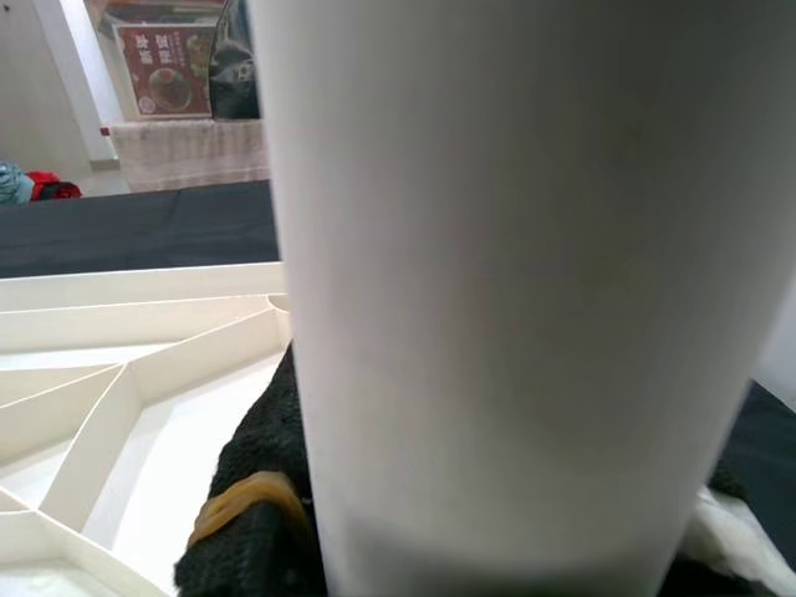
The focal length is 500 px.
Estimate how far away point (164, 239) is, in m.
0.518
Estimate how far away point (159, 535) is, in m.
0.221
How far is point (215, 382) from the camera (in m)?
0.308
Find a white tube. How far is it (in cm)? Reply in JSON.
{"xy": [537, 205], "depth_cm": 4.2}
